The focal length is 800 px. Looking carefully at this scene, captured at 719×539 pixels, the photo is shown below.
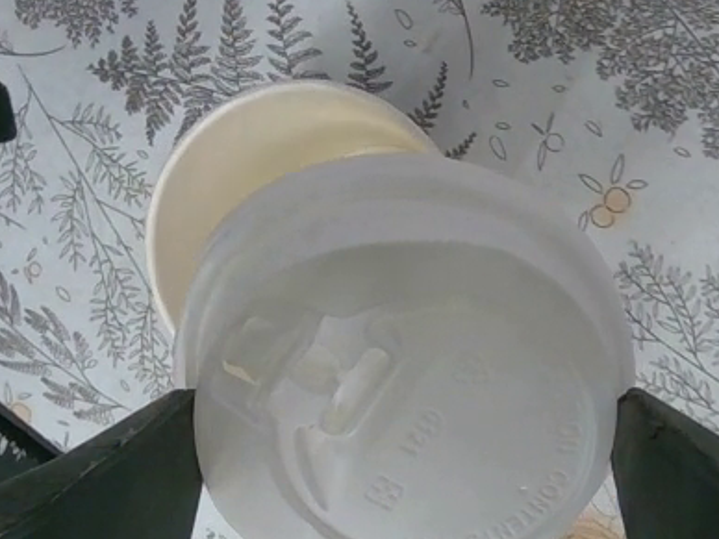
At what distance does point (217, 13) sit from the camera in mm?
320

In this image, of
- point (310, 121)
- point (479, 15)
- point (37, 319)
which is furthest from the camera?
point (37, 319)

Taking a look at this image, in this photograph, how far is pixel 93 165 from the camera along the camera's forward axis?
34.2 centimetres

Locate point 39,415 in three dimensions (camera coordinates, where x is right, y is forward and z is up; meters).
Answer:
(-0.142, 0.364, -0.066)

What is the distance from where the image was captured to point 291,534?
0.489ft

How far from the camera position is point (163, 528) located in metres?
0.124

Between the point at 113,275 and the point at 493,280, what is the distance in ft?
0.813

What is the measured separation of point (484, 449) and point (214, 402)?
4.9cm

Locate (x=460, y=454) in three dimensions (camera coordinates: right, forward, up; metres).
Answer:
(0.018, 0.143, -0.034)

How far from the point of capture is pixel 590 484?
14.3 cm

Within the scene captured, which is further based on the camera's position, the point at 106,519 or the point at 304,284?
the point at 304,284

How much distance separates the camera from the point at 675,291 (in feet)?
0.961

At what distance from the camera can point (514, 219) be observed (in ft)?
0.447

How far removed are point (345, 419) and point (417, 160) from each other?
0.047 meters

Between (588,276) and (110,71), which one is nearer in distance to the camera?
(588,276)

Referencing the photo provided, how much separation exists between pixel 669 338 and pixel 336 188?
20.2 centimetres

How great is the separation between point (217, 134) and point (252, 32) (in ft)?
0.396

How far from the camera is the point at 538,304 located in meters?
0.134

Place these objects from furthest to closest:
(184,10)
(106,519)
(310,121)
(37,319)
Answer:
(37,319), (184,10), (310,121), (106,519)

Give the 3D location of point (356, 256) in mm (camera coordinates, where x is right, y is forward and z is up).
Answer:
(0, 134, 2)

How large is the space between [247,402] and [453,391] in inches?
1.42

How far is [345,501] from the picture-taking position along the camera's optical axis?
0.147m

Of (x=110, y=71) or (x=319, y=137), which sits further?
(x=110, y=71)
